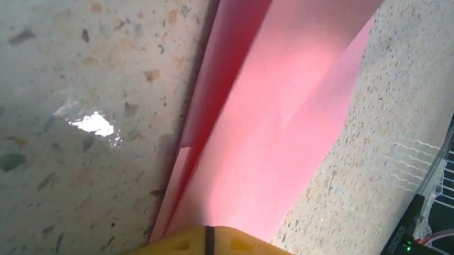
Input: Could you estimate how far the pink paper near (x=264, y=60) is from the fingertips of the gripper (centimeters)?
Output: 5.0
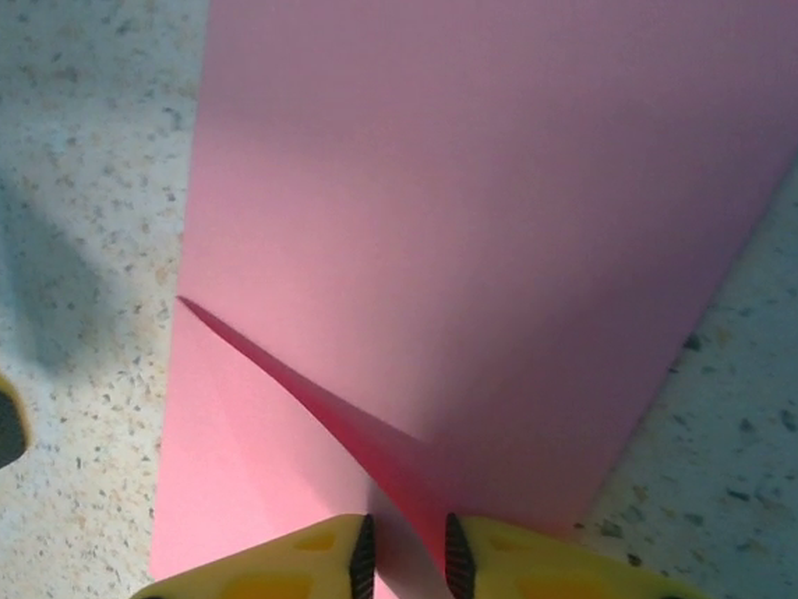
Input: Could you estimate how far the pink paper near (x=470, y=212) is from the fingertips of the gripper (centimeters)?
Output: 5.5
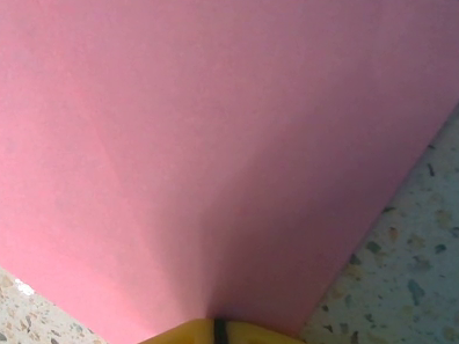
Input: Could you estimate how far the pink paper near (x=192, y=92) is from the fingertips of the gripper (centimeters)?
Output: 5.1
